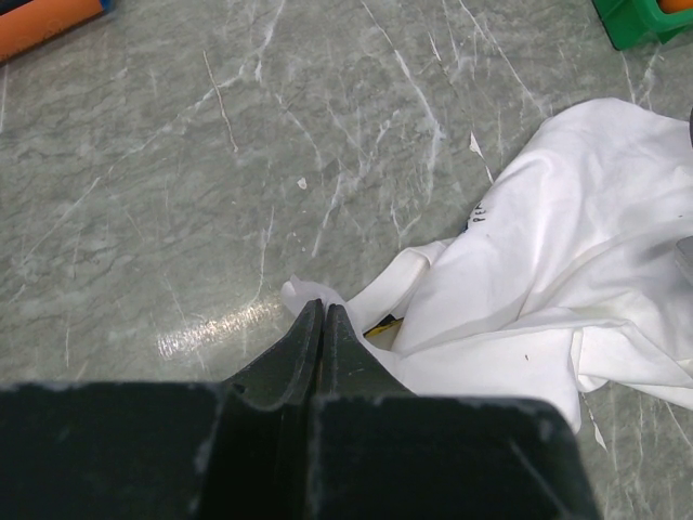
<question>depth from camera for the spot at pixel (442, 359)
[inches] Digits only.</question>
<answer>13.0</answer>
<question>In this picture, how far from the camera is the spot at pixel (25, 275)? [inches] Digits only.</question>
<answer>13.5</answer>
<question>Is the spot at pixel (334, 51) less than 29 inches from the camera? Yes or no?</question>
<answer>Yes.</answer>
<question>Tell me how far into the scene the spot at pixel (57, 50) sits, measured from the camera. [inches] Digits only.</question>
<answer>14.8</answer>
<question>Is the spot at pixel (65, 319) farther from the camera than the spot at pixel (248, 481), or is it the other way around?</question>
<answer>spot at pixel (65, 319)</answer>
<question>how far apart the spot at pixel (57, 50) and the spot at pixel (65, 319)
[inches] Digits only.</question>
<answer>9.5</answer>
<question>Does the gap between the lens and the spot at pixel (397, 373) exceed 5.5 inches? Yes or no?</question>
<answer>Yes.</answer>
